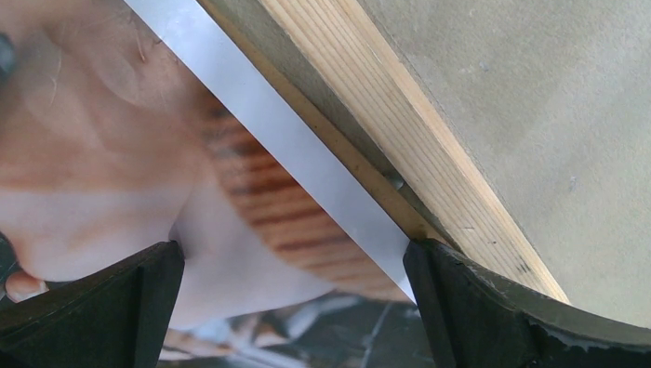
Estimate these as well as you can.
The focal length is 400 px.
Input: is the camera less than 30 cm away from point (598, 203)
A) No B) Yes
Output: B
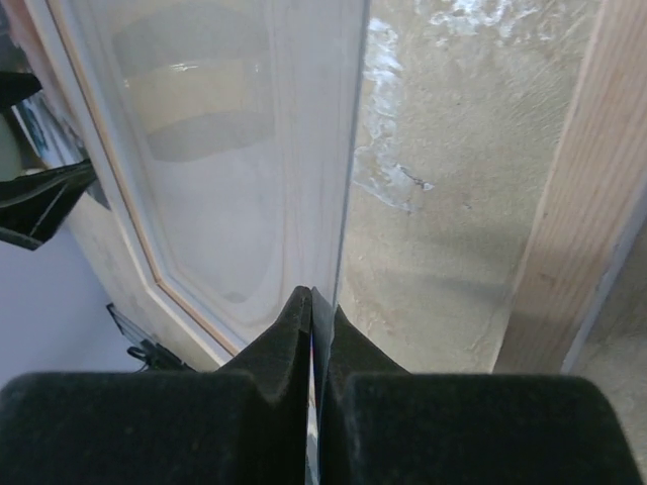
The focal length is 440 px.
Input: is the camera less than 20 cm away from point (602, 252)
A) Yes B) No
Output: A
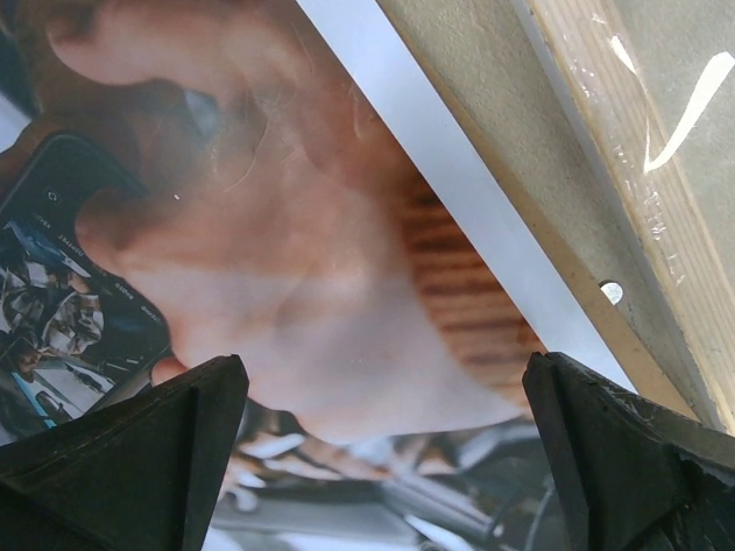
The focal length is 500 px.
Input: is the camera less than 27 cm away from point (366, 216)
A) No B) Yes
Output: B
